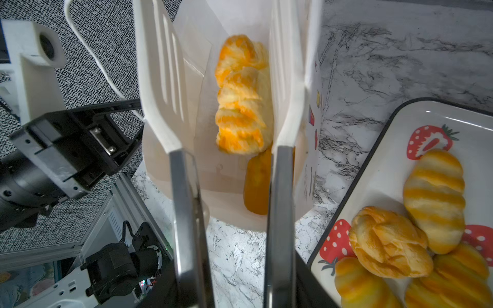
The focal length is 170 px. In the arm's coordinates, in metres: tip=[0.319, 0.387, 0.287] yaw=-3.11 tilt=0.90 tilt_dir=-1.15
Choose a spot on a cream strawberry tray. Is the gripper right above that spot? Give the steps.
Cream strawberry tray: pixel (428, 123)
Where the gripper would land: (299, 221)
Error right in the picture: about 0.216 m
Error up in the picture: about 0.138 m
Picture right, in the arm's axes = (cos(yaw), sin(yaw)) = (cos(-3.11), sin(-3.11)) = (-1.000, -0.032)
Picture up, in the arm's axes = (-sin(yaw), cos(yaw)) = (0.032, -1.000)
Move = error right * picture right + error up * picture up = 0.216 * (-1.000, -0.032) + 0.138 * (0.032, -1.000) = (-0.212, -0.145) m
Goal = tip + move = (0.319, 0.387) + (-0.212, -0.145) = (0.107, 0.242) m
Length of the move = sqrt((-0.212)^2 + (-0.145)^2) = 0.257 m
Lined up (within 0.02 m)? 0.257 >= 0.02, so no
